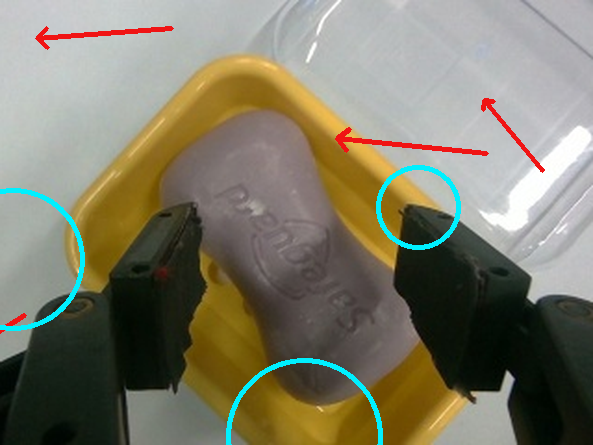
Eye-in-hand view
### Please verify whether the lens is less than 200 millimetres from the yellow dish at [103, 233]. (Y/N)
Y

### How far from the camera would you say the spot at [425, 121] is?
163 millimetres

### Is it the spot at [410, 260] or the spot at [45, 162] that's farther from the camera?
The spot at [45, 162]

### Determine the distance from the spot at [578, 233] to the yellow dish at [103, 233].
178 millimetres

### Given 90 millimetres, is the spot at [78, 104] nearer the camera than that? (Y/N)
N

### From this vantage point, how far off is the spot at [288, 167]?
107 millimetres

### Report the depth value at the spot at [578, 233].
165 millimetres

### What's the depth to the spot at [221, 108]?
136 millimetres

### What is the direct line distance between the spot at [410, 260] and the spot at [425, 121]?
86 millimetres

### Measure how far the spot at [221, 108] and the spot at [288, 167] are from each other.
44 millimetres

